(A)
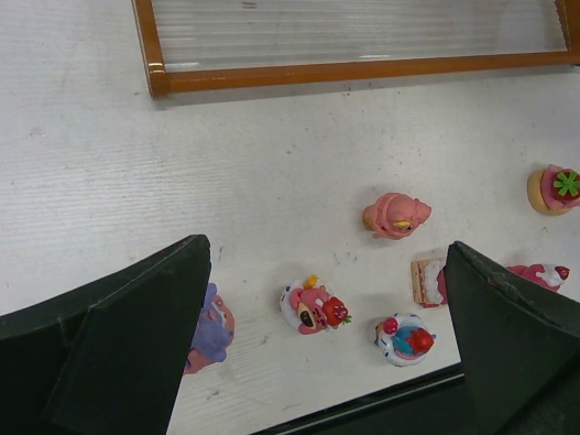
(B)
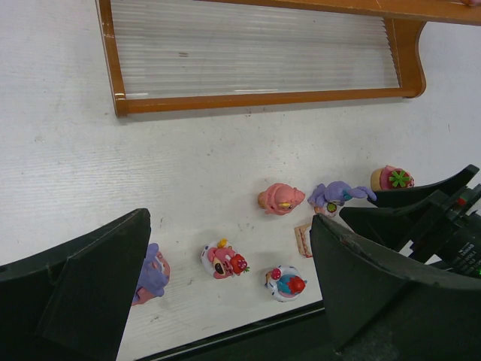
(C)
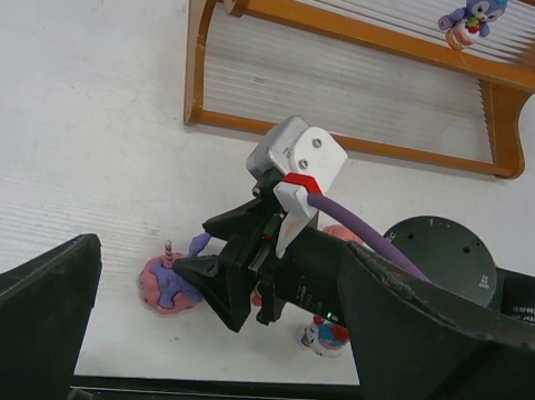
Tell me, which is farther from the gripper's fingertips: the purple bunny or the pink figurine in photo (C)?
the purple bunny
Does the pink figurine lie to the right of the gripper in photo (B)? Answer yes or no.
yes
